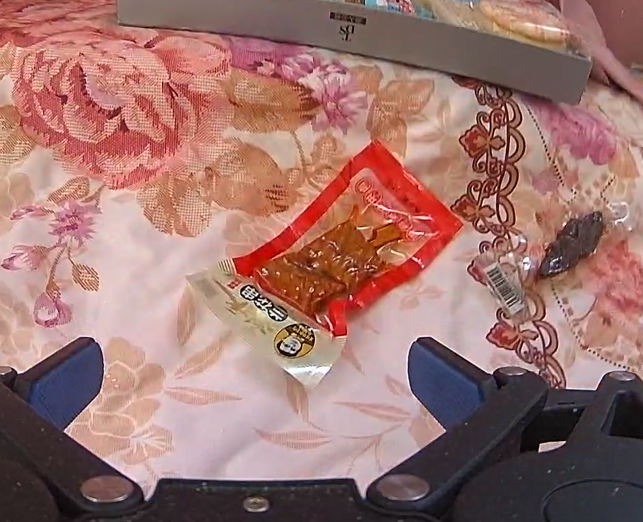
Say which is nearer to the lens: the spot at pixel (639, 263) or the spot at pixel (344, 424).
spot at pixel (344, 424)
How distant is the spot at pixel (120, 405) from the spot at pixel (131, 443)? Measure in millimetres.
20
Point to the red snack packet.
(328, 253)
